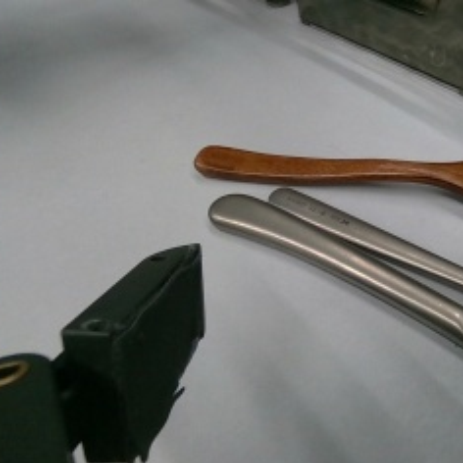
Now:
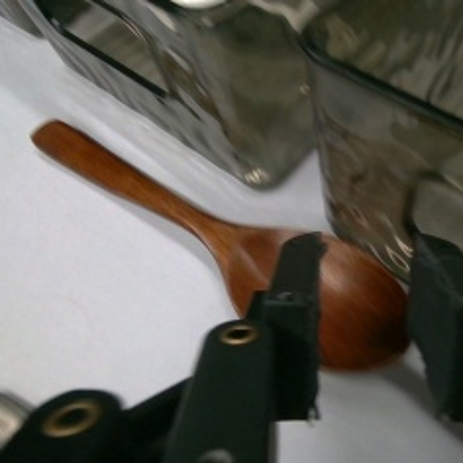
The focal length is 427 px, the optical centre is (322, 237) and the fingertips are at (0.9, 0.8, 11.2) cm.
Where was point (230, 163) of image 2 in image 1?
[454, 73]
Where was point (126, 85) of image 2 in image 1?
[371, 21]
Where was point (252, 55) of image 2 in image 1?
out of view
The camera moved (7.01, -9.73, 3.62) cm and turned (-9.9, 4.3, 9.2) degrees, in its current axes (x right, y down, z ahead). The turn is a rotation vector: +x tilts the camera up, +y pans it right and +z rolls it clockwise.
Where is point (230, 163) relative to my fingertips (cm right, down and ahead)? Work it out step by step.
Same point in image 1: (454, 73)
Lens distortion: small
Without the rotation = (454, 73) rotated by (9.9, -4.3, -9.2) degrees = (394, -33)
Parallax in y = -33 - 163 = -196 px
Pixels from centre = -33 - 237 = -270 px
Depth = (focal length * move down - pixels from centre * move ahead) / parallax = (427 * (-9.73) - (-270) * 3.62) / (-196) = (-4154.71 - (-977.4)) / (-196) = -3177.31 / (-196) = 16.2 cm
Right of the camera = (x - centre x) * depth / focal length = (230 - 322) * 16.2 / 427 = -3.5 cm
Down from the camera = (y - centre y) * depth / focal length = (163 - 237) * 16.2 / 427 = -2.8 cm
From the fingertips = (right, down, depth) - fingertips = (-3.5, -2.8, 16.2) - (0.9, 0.8, 11.2) = (-4.4, -3.6, 5.0) cm
Between the fingers? no
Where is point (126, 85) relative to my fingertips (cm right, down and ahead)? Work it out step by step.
Same point in image 1: (371, 21)
Lens distortion: small
Without the rotation = (371, 21) rotated by (9.9, -4.3, -9.2) degrees = (297, -84)
Parallax in x = 297 - 126 = 171 px
Pixels from centre = 297 - 322 = -25 px
Depth = (focal length * move right - pixels from centre * move ahead) / parallax = (427 * 7.01 - (-25) * 3.62) / 171 = (2993.27 - (-90.5)) / 171 = 3083.77 / 171 = 18.0 cm
Right of the camera = (x - centre x) * depth / focal length = (126 - 322) * 18.0 / 427 = -8.3 cm
Down from the camera = (y - centre y) * depth / focal length = (85 - 237) * 18.0 / 427 = -6.4 cm
From the fingertips = (right, down, depth) - fingertips = (-8.3, -6.4, 18.0) - (0.9, 0.8, 11.2) = (-9.2, -7.2, 6.8) cm
Between the fingers? no
